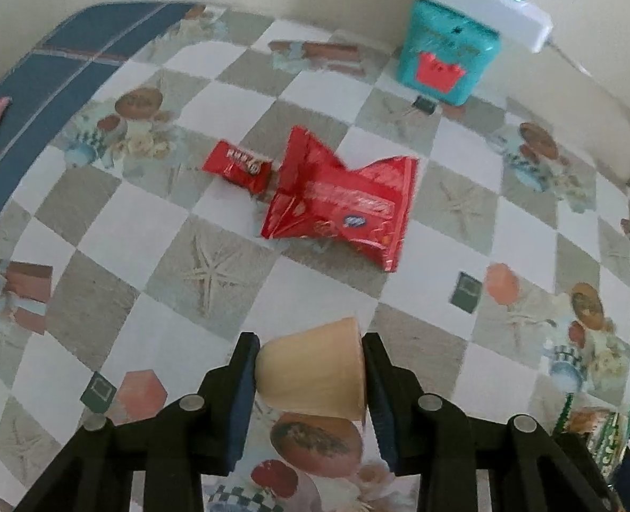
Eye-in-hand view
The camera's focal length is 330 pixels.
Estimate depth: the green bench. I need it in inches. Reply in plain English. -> I can't find the green bench in this picture.
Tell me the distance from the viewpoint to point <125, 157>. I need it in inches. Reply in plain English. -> It's 8.4 inches away.
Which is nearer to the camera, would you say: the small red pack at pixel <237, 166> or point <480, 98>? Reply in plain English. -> The small red pack at pixel <237, 166>, it seems.
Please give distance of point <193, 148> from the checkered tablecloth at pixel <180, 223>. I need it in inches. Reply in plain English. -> Close to 2.5 inches.
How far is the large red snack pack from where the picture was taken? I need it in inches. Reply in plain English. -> Depth: 6.7 inches.
